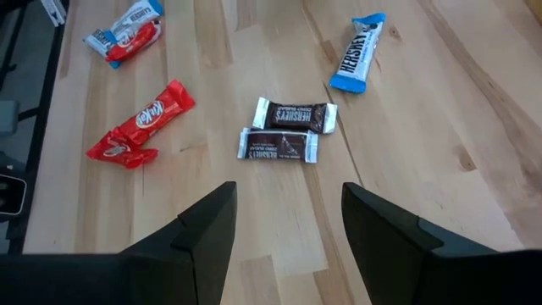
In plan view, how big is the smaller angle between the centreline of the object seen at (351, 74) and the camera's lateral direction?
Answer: 67 deg
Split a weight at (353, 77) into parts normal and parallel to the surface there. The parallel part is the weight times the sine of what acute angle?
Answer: 14 deg
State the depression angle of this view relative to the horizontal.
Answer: 63 deg
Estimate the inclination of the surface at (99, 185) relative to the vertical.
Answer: 90 deg
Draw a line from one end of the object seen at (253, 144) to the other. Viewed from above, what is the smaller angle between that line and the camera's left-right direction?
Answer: 10 deg
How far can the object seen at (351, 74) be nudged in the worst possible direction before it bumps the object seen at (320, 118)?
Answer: 0.016 m
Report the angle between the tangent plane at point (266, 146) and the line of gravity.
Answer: 80 deg
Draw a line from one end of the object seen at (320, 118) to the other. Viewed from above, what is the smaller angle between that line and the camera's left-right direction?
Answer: 13 deg
